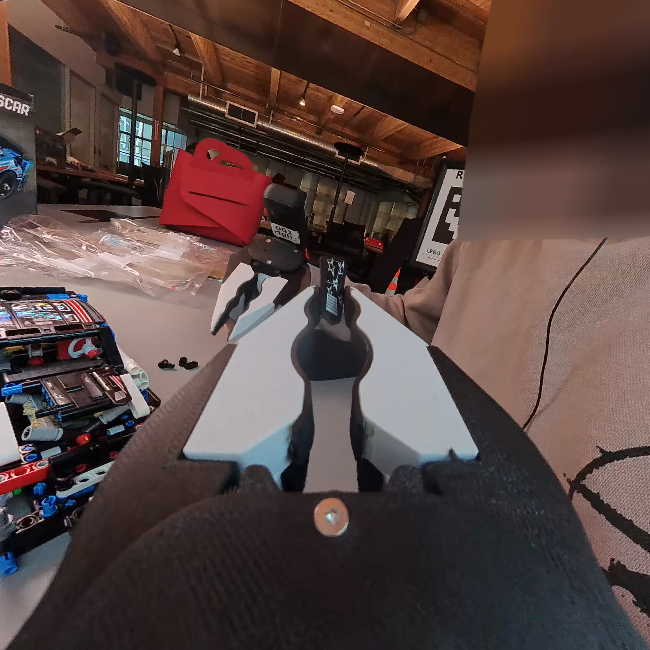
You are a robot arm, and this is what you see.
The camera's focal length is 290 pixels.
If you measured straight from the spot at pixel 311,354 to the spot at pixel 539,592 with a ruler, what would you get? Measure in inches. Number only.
13.9

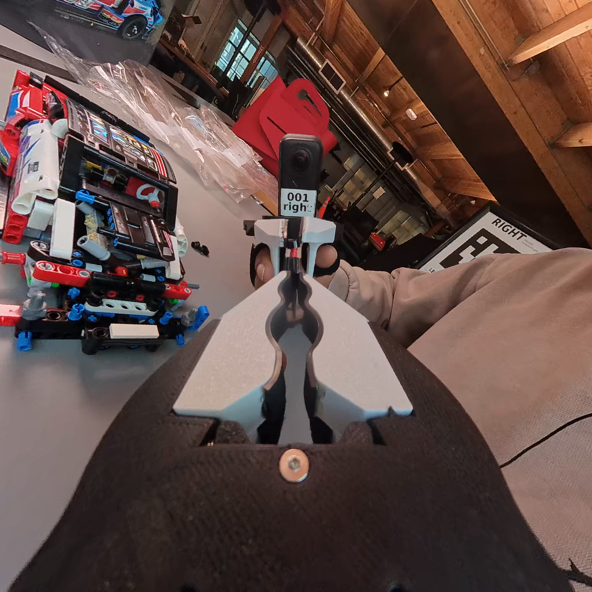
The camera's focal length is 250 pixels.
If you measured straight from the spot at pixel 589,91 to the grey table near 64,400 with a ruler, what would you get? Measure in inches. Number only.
190.4

